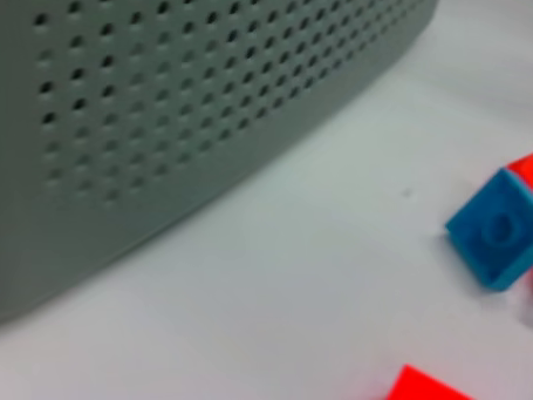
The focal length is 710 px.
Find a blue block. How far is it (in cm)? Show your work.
Location: (503, 230)
Opposite edges: (471, 200), (531, 264)
Span in pixels = √((531 - 471)² + (264 - 200)²) = 88 px
Actual span ≈ 3.1 cm
Depth = focal length × actual span / span in pixels = 710 × 3.1 / 88 = 25.0 cm
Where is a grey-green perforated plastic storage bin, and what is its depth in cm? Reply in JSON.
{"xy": [68, 33], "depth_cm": 18.7}
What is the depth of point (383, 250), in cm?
27.3
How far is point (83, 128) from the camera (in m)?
0.208
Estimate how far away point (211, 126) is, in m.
0.252
